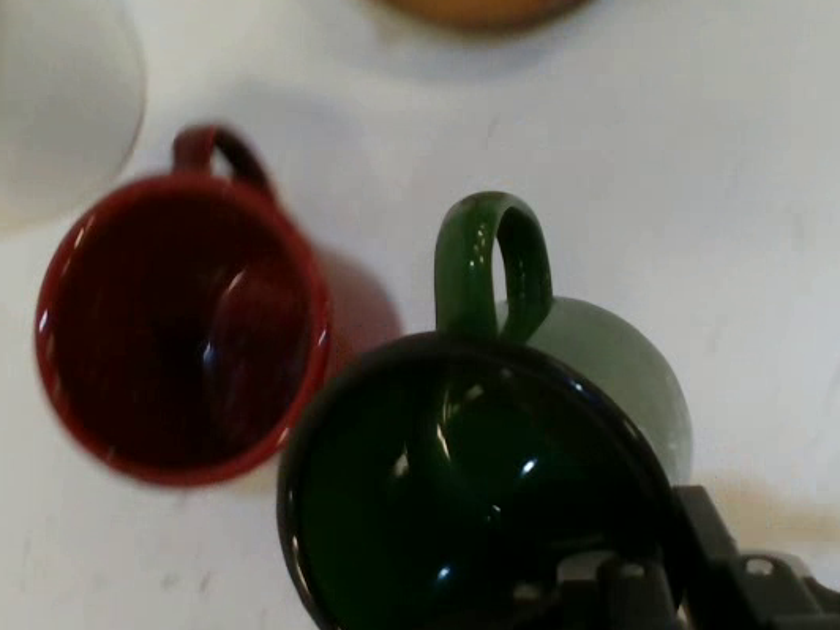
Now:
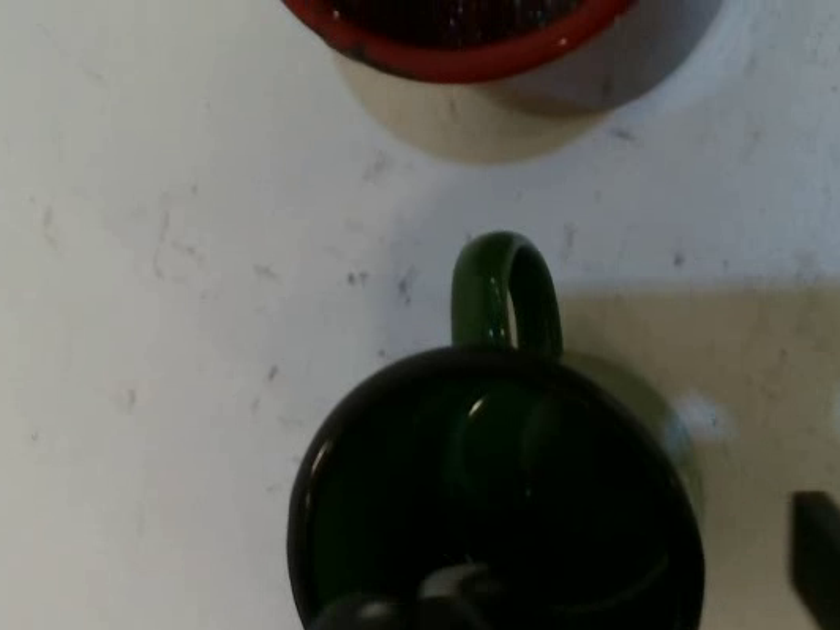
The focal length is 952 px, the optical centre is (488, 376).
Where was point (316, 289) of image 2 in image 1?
[132, 602]
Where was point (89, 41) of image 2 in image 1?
out of view
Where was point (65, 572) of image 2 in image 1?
out of view
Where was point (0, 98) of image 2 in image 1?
out of view
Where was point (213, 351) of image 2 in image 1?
out of view
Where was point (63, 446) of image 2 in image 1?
out of view
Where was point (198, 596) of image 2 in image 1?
out of view
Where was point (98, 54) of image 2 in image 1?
out of view
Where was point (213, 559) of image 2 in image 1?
out of view
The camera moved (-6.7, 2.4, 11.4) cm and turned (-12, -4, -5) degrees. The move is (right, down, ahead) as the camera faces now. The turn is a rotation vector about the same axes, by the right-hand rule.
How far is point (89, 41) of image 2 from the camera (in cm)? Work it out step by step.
Match in image 1: out of view, so can't triangulate
Estimated depth ≈ 31.5 cm
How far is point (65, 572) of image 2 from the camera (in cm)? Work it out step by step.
Match in image 1: out of view, so can't triangulate
Estimated depth ≈ 34.4 cm
